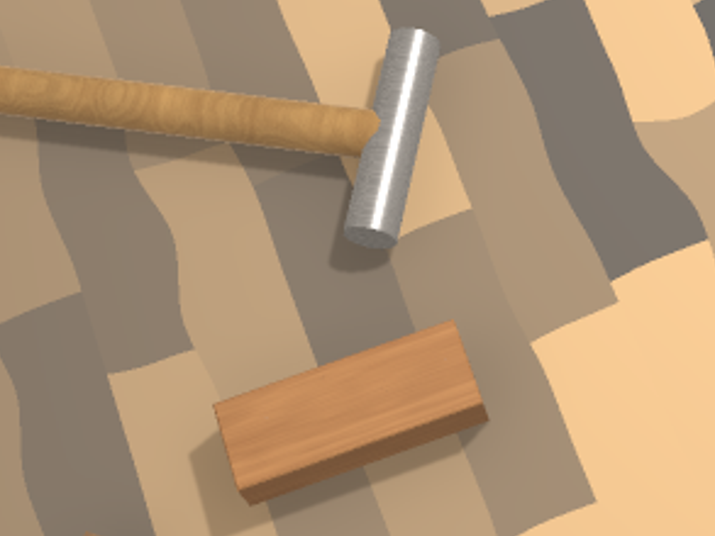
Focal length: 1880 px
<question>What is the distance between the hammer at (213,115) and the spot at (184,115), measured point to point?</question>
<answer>15 mm</answer>
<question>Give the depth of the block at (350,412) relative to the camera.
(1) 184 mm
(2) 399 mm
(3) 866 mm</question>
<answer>3</answer>
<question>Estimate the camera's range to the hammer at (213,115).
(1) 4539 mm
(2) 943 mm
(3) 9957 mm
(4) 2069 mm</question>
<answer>2</answer>
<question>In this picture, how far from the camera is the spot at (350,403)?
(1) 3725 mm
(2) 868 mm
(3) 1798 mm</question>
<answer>2</answer>
